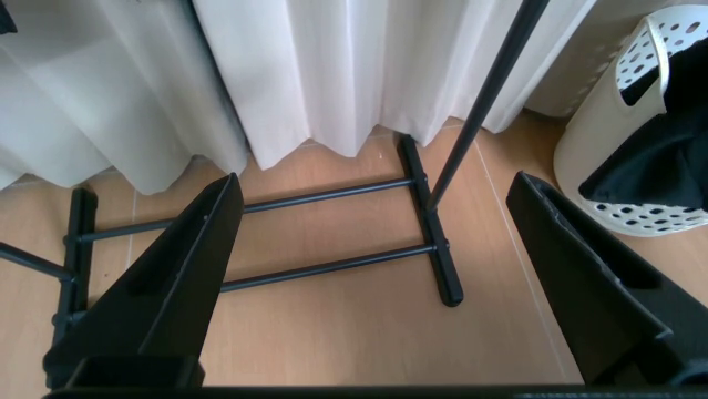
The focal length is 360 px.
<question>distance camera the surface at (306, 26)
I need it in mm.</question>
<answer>562 mm</answer>
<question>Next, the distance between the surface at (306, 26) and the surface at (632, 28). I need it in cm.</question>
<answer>60.8 cm</answer>
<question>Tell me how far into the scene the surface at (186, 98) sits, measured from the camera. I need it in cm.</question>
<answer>60.1 cm</answer>
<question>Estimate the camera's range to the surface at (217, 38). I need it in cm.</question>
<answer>49.0 cm</answer>
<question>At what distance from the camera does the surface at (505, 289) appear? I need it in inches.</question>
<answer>29.8 in</answer>
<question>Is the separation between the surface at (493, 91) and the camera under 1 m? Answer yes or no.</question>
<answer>yes</answer>
